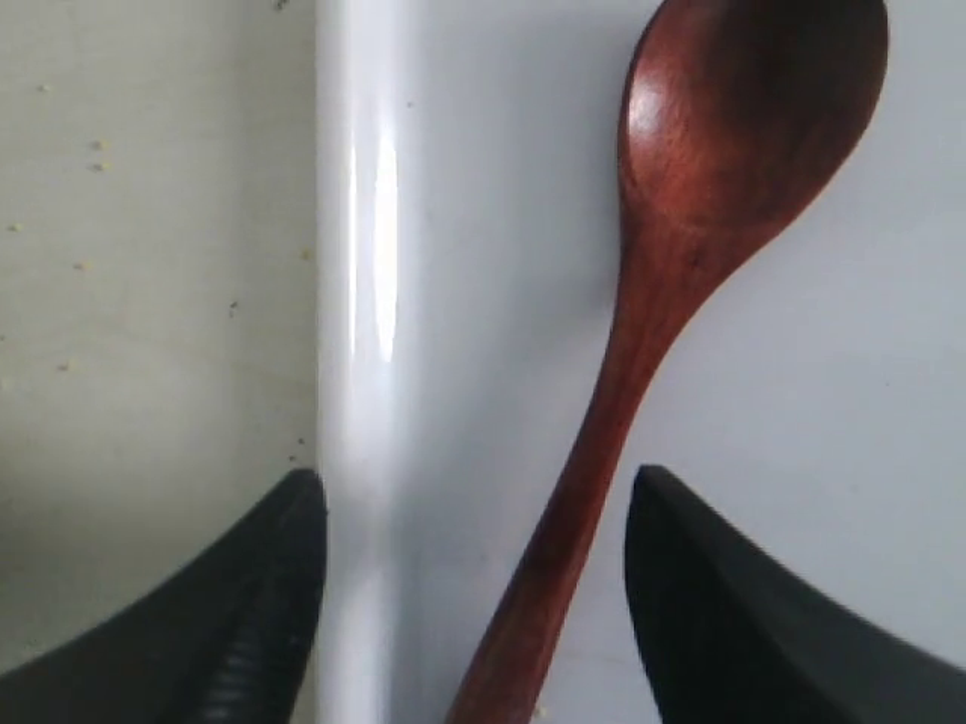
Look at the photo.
The forward offset of the spoon @ 752,94 from the gripper's fingertips along the approach axis is 4.1 centimeters.
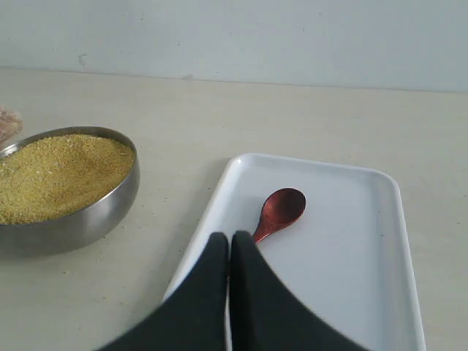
The forward offset of the tray @ 341,259 from the gripper's fingertips along the approach axis is 18.0 centimeters.
